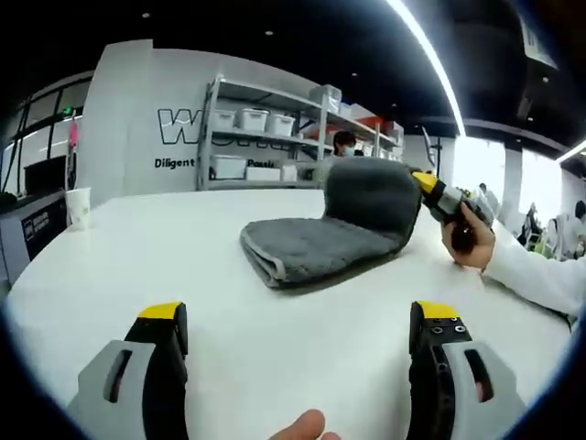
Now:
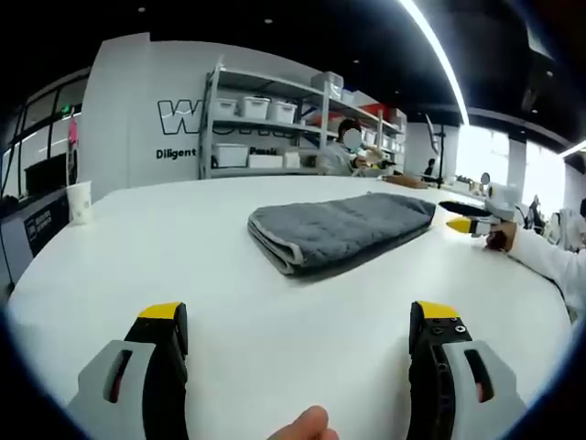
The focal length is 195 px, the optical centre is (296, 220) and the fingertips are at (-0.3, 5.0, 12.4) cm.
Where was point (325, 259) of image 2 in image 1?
[308, 275]
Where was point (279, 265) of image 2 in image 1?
[265, 278]
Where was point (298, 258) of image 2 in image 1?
[280, 273]
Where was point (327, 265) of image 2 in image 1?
[310, 280]
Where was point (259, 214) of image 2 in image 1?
[250, 229]
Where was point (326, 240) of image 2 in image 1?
[311, 256]
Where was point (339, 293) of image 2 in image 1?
[326, 306]
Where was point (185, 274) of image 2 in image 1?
[181, 284]
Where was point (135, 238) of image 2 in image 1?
[132, 247]
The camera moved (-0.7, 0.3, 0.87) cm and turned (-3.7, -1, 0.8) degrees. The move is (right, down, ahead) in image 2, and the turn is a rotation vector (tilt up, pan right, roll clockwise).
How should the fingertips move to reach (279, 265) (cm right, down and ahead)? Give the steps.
In image 1: (265, 278)
Lens distortion: small
Corrected for the turn = (265, 278) rotated by (3.7, 1, -0.8) degrees = (270, 265)
Parallax in x = 270 - 279 = -9 px, too small to triangulate
Depth by eye ≈ 19.0 cm
Right of the camera = (x - centre x) × depth / focal length = (279 - 296) × 19.0 / 195 = -1.7 cm
Down from the camera = (y - centre y) × depth / focal length = (265 - 220) × 19.0 / 195 = 4.4 cm
From the fingertips = (right, down, depth) - fingertips = (-1.7, 4.4, 19.0) - (-0.3, 5.0, 12.4) = (-1.4, -0.6, 6.6) cm
Is that point where the fingertips would close? no
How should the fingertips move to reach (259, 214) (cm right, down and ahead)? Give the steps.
In image 1: (250, 229)
Lens distortion: small
Corrected for the turn = (250, 229) rotated by (3.7, 1, -0.8) degrees = (254, 217)
Parallax in x = 254 - 259 = -5 px, too small to triangulate
Depth by eye ≈ 26.9 cm
Right of the camera ≈ -5.2 cm
Down from the camera ≈ -0.7 cm
From the fingertips = (right, down, depth) - fingertips = (-5.2, -0.7, 26.9) - (-0.3, 5.0, 12.4) = (-4.9, -5.7, 14.5) cm
Is that point where the fingertips would close? no
